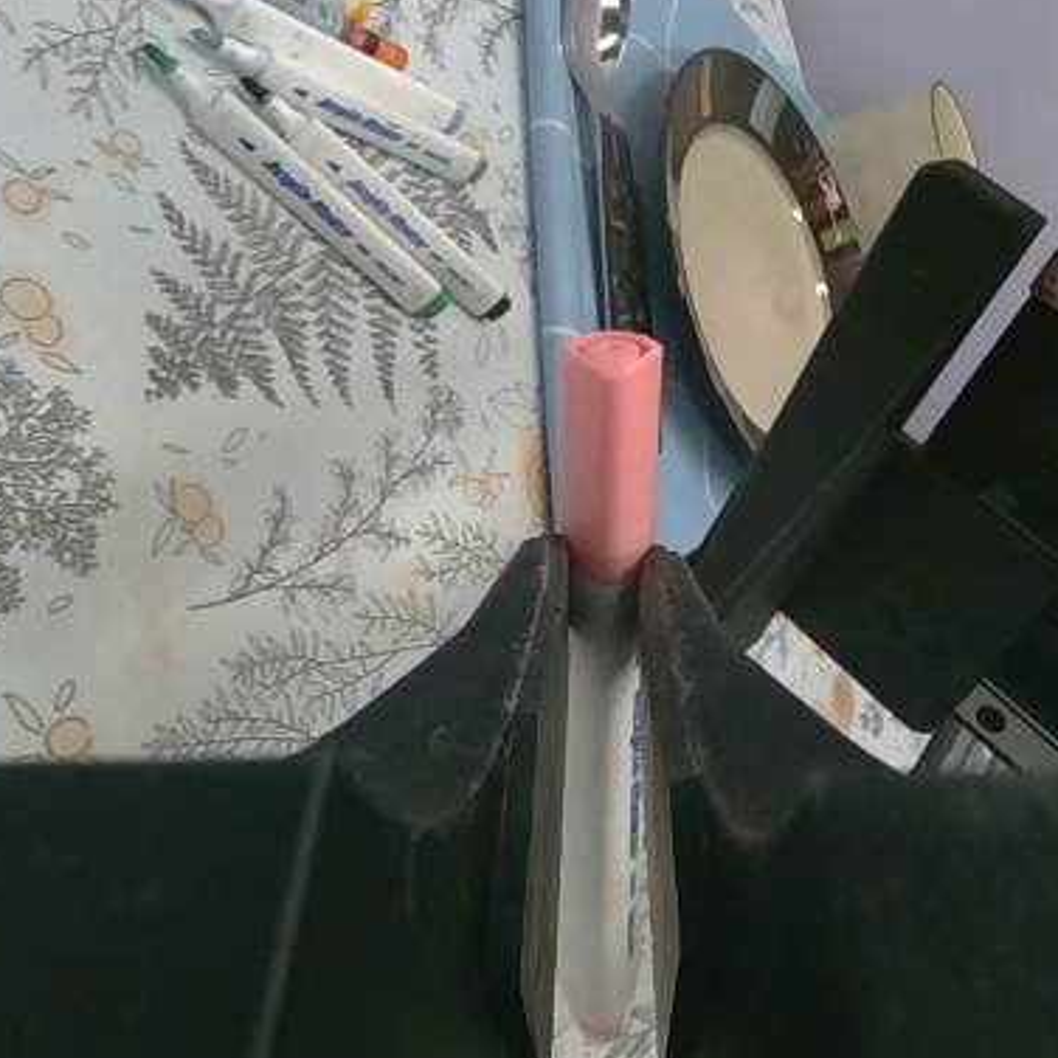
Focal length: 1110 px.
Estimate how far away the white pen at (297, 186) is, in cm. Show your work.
Real span ≈ 11.0 cm
Edges: (143, 44), (435, 313)
Span in the image = √((435 - 143)² + (313 - 44)²) = 397 px
Depth = focal length · real span / span in the image = 1110 · 11.0 / 397 = 30.8 cm
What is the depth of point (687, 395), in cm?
46.9
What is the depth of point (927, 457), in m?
0.206
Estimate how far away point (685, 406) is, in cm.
46.5
